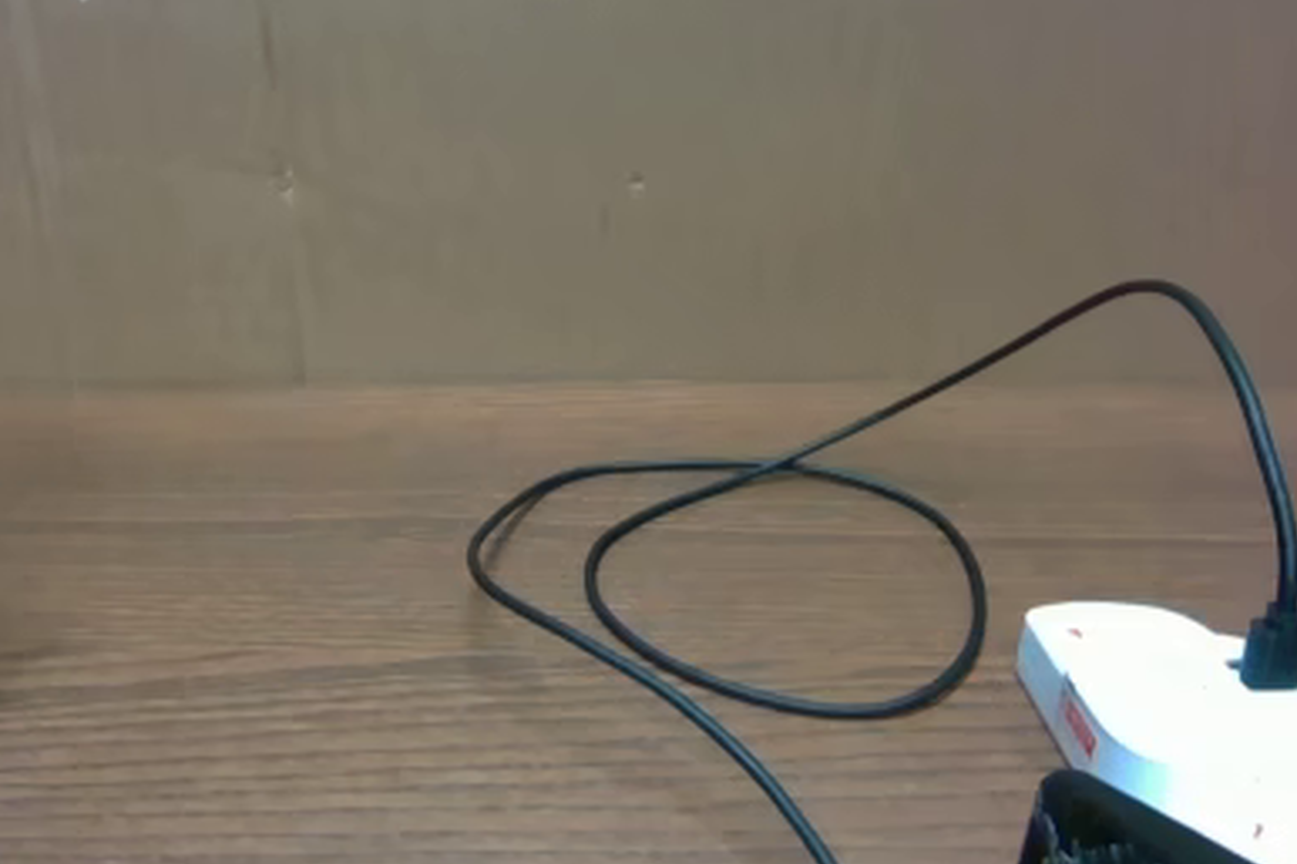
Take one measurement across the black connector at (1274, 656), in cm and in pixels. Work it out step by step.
True size: about 2.2 cm
Endpoints: (1271, 687), (1281, 607)
Apparent size = sqrt((1281 - 1271)^2 + (687 - 607)^2) = 81 px
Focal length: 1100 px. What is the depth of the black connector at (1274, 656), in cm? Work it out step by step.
Distance from the camera = focal length * true size / apparent size = 1100 * 2.2 / 81 = 29.9 cm
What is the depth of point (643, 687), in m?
0.389
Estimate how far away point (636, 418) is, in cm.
58.6
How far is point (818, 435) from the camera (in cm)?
56.1
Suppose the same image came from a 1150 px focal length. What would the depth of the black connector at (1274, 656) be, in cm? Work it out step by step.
Distance from the camera = focal length * true size / apparent size = 1150 * 2.2 / 81 = 31.2 cm
